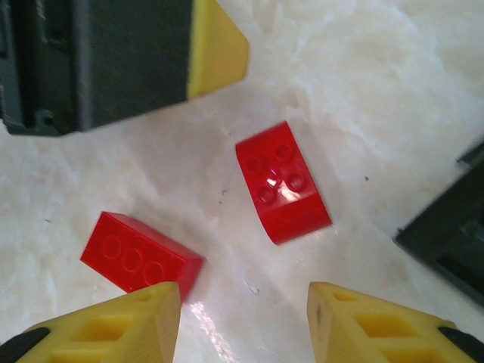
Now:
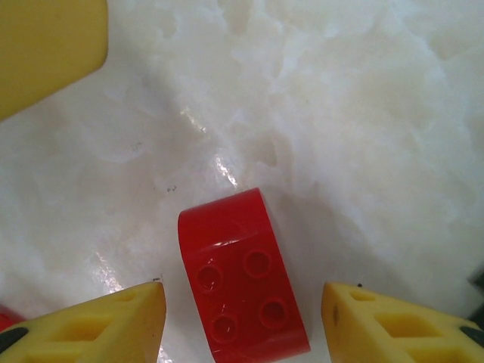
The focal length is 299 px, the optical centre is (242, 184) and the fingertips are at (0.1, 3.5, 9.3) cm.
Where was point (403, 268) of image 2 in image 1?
[399, 162]
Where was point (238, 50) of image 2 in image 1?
[268, 43]
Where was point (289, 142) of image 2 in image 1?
[306, 91]
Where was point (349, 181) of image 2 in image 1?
[351, 108]
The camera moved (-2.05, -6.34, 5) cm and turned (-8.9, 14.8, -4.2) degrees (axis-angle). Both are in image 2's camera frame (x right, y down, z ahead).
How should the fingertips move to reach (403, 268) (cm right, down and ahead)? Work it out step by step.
Match in image 1: (399, 162)
Lens distortion: small
Corrected for the turn = (399, 162) rotated by (8.9, -14.8, 4.2) degrees = (315, 127)
Disparity in y = 127 − 268 = -141 px
Pixels from centre = 127 − 184 = -57 px
Depth = (focal length × move down − pixels from centre × move ahead) ÷ disparity = (299 × (-6.34) − (-57) × 5) ÷ (-141) = (-1895.66 − (-285)) ÷ (-141) = -1610.66 ÷ (-141) = 11.4 cm
Right of the camera = (x − centre x) × depth ÷ focal length = (403 − 242) × 11.4 ÷ 299 = 6.1 cm
Down from the camera = (y − centre y) × depth ÷ focal length = (268 − 184) × 11.4 ÷ 299 = 3.2 cm
From the fingertips = (right, down, depth) − fingertips = (6.1, 3.2, 11.4) − (0.1, 3.5, 9.3) = (6.0, -0.3, 2.1) cm
Between the fingers? no
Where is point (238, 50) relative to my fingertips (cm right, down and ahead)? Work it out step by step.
Match in image 1: (268, 43)
Lens distortion: small
Corrected for the turn = (268, 43) rotated by (8.9, -14.8, 4.2) degrees = (202, -21)
Disparity in y = -21 − 50 = -71 px
Pixels from centre = -21 − 184 = -205 px
Depth = (focal length × move down − pixels from centre × move ahead) ÷ disparity = (299 × (-6.34) − (-205) × 5) ÷ (-71) = (-1895.66 − (-1025)) ÷ (-71) = -870.66 ÷ (-71) = 12.3 cm
Right of the camera = (x − centre x) × depth ÷ focal length = (238 − 242) × 12.3 ÷ 299 = -0.2 cm
Down from the camera = (y − centre y) × depth ÷ focal length = (50 − 184) × 12.3 ÷ 299 = -5.5 cm
From the fingertips = (right, down, depth) − fingertips = (-0.2, -5.5, 12.3) − (0.1, 3.5, 9.3) = (-0.3, -9.0, 3.0) cm
Between the fingers? no
